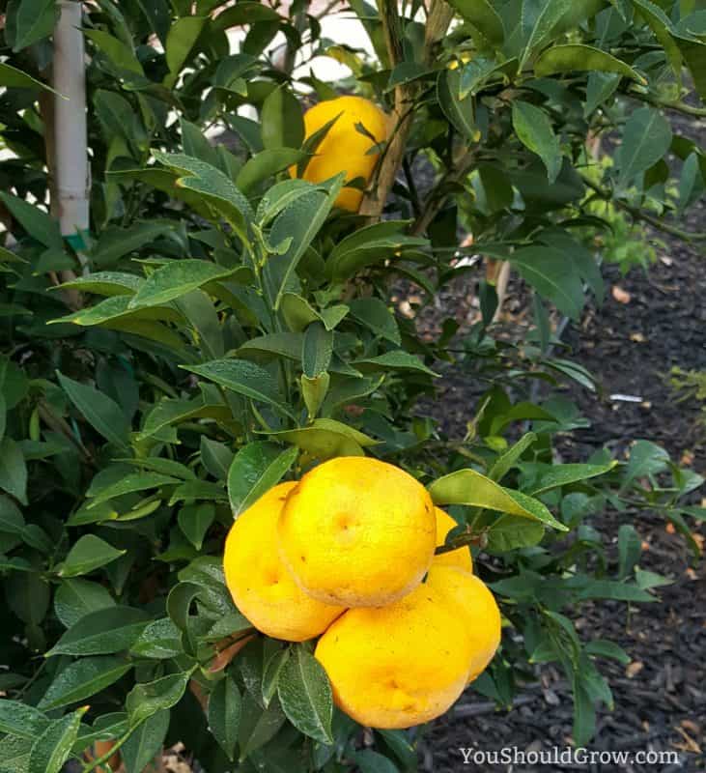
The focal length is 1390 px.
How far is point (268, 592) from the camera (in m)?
0.640
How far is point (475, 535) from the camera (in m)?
0.667
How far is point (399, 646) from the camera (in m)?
0.631
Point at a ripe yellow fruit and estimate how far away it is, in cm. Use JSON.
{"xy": [357, 531], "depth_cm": 60.5}
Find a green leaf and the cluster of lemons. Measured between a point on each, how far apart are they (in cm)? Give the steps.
Green leaf: pixel (488, 497), depth ≈ 61.0 cm
Cluster of lemons: pixel (365, 588), depth ≈ 60.3 cm
Offset in the image plane ≈ 6.7 cm
Depth offset = 61.0 - 60.3 = 0.7 cm
Total distance = √(offset in the image plane² + depth offset²) = √(6.7² + 0.7²) = 6.7 cm
